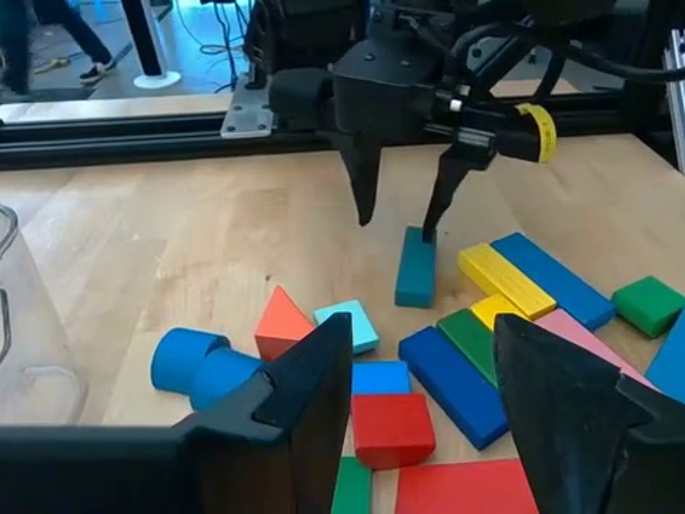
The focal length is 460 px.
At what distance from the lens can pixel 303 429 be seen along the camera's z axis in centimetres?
6.5

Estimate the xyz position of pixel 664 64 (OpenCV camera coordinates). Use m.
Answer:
(0.316, -0.189, 0.427)

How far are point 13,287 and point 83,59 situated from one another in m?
3.98

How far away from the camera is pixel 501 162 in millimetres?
444

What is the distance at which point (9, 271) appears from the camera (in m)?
0.20

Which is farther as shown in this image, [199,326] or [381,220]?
[381,220]

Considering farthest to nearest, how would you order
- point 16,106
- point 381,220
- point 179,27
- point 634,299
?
point 179,27 → point 16,106 → point 381,220 → point 634,299

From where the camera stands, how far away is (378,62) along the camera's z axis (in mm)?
233

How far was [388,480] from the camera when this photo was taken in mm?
213

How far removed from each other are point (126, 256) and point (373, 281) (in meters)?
0.19

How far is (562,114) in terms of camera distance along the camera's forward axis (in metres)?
0.49

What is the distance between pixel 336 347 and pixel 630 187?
0.41 m

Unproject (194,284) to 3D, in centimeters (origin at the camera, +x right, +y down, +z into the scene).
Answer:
(-10.2, 1.9, 33.0)

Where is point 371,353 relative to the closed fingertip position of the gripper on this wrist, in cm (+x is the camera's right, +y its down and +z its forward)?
(-0.1, 3.7, 16.4)

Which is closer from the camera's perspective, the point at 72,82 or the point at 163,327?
the point at 163,327

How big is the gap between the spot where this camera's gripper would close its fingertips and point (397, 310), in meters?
0.19

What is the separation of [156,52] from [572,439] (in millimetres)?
3669

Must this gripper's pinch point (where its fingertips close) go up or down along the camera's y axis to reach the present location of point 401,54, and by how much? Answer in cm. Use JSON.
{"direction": "up", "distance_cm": 12.4}

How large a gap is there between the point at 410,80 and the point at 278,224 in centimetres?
18.9

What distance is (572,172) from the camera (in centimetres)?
42.3

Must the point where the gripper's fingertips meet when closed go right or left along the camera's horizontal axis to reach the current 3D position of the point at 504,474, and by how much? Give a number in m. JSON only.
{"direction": "right", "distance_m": 0.050}

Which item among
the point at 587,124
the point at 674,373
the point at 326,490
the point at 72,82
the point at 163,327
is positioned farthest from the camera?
the point at 72,82

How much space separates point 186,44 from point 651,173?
3813 millimetres

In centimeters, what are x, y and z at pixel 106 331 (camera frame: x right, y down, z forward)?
(-14.7, 4.7, 30.0)

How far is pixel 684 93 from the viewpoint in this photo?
409 millimetres

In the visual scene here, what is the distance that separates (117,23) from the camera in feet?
13.54

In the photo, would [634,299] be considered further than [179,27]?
No
